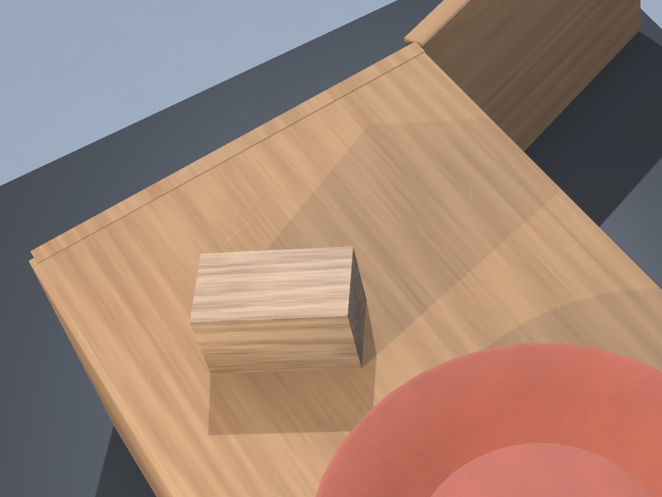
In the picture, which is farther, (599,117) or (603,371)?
(599,117)

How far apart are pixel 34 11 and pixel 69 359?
64.59 inches

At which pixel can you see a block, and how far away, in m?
(280, 310), 0.725 m

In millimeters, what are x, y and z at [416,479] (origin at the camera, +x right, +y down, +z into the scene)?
(39, 106, 697)

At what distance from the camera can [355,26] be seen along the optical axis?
1155 millimetres

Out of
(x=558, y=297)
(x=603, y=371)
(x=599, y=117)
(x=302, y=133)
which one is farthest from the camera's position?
(x=599, y=117)

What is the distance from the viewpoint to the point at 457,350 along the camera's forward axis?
74.7 centimetres

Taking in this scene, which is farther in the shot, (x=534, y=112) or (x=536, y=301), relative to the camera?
(x=534, y=112)

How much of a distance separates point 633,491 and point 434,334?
5.16 inches

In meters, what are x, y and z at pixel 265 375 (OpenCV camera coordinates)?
(-0.033, 0.063, 0.757)

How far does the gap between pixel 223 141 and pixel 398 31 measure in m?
0.160

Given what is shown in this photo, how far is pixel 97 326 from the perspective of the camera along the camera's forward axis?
0.795 meters

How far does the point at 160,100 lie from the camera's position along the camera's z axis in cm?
235.5

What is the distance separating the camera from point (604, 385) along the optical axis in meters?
0.701

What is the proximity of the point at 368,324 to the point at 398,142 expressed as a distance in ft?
0.403

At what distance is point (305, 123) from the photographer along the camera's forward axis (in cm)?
86.2

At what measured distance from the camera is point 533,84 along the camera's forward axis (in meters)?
1.012

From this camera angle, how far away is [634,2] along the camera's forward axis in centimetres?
107.1
